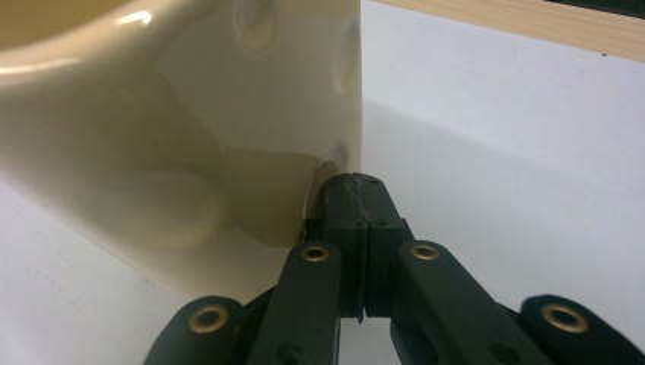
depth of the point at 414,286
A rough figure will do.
6 centimeters
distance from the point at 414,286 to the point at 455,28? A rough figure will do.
21 centimeters
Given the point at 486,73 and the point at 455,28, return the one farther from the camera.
the point at 455,28
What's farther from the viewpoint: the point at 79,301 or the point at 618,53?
the point at 618,53
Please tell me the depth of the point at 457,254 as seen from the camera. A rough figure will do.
13 centimeters
